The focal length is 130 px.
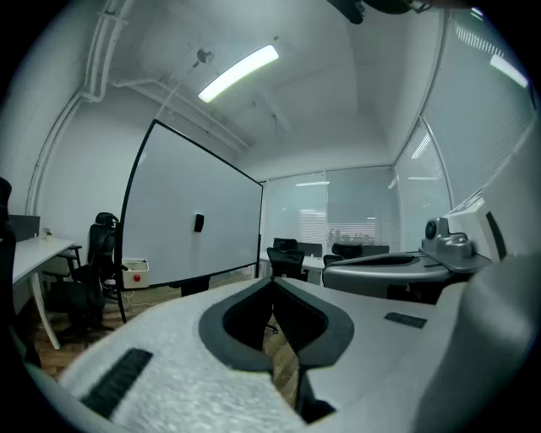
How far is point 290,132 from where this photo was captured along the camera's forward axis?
8.737 feet

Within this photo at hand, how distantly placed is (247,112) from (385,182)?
293.6 cm

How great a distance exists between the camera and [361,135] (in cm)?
189.8

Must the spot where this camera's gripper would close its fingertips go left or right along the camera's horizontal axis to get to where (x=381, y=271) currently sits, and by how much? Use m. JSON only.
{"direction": "right", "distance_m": 0.078}

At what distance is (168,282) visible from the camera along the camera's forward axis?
0.535 meters

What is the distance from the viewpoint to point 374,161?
70.13 inches

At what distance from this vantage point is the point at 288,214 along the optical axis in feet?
8.131

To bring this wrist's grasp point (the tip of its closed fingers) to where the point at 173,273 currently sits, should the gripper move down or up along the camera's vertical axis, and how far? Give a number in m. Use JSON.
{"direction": "down", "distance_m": 0.264}

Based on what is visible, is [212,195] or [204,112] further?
[204,112]

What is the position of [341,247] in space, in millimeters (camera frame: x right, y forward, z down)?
(758, 1246, 337)

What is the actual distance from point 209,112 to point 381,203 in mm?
3687

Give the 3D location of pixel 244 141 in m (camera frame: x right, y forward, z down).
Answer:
(-0.718, 3.143, -2.023)

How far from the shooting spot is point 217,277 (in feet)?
8.011

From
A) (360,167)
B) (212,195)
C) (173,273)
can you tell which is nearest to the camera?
(173,273)

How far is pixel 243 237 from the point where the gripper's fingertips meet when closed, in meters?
1.070

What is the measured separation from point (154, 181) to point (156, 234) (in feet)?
0.873

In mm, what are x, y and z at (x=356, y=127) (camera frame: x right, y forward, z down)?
(1684, 1945, -1760)

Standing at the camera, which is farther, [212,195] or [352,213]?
[352,213]

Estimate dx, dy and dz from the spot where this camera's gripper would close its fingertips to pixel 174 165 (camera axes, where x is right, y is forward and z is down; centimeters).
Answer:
(-54.3, 47.1, -33.5)

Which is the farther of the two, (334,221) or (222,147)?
(222,147)

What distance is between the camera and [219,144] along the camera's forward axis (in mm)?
2907

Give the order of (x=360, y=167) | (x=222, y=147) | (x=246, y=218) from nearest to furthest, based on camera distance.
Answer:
(x=246, y=218) → (x=360, y=167) → (x=222, y=147)

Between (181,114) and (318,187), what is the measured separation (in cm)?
302.8

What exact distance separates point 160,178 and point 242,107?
253.5cm

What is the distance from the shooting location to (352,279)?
8.9 cm

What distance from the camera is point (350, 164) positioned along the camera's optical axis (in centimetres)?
198.9

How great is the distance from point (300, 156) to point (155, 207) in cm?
260.2
